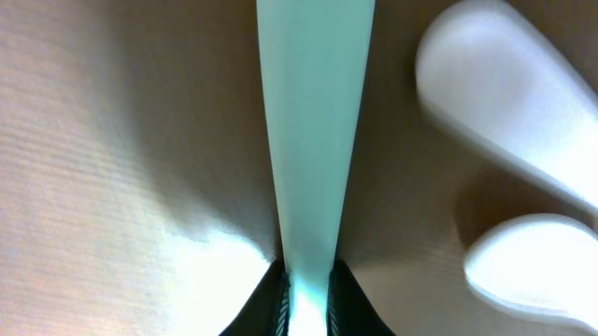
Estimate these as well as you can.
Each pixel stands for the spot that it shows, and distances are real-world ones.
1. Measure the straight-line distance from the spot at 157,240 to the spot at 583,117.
12.0 centimetres.
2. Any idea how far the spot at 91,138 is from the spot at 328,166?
5.9 centimetres.
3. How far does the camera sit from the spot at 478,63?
6.6 centimetres.
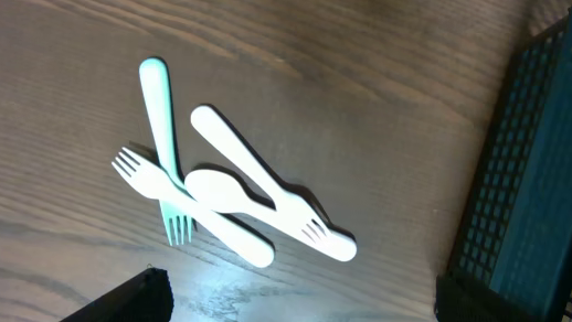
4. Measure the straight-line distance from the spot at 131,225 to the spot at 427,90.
28.9 centimetres.
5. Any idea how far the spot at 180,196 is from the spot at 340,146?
14.6 centimetres.
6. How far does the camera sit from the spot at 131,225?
32.0 centimetres.
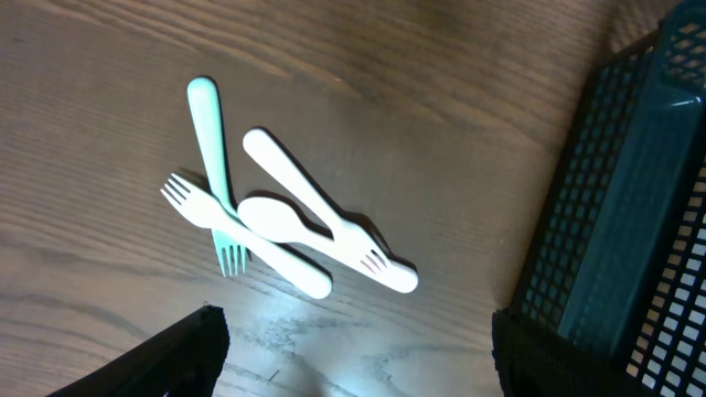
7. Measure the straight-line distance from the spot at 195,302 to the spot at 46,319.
12.8 centimetres.
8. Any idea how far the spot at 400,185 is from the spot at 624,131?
15.7 centimetres.
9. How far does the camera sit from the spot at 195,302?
30.5 centimetres.
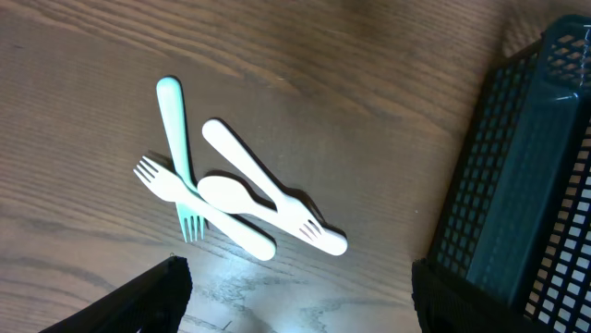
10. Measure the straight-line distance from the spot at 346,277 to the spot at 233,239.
12.4 centimetres.
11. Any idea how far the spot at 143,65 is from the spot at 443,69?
30.1 centimetres.
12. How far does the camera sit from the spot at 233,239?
30.0 centimetres.
